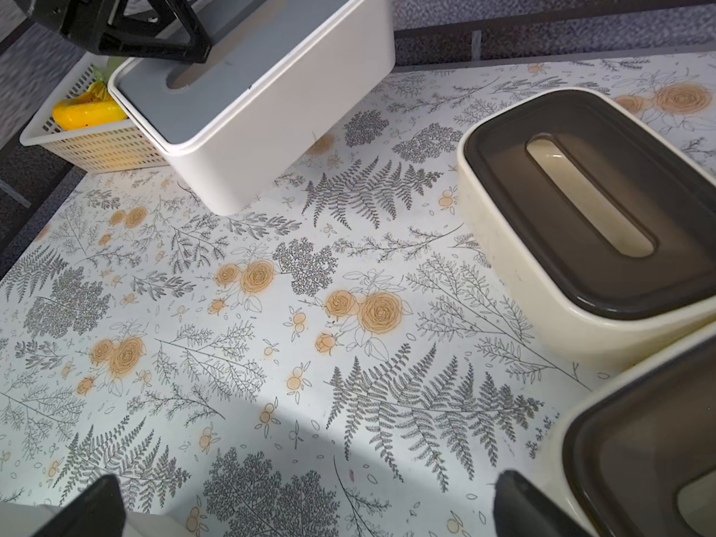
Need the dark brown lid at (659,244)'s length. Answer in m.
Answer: roughly 0.184 m
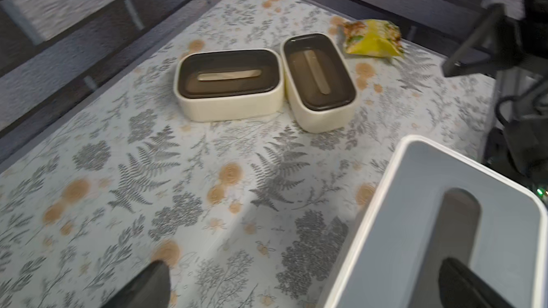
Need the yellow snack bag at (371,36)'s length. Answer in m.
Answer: roughly 0.128 m
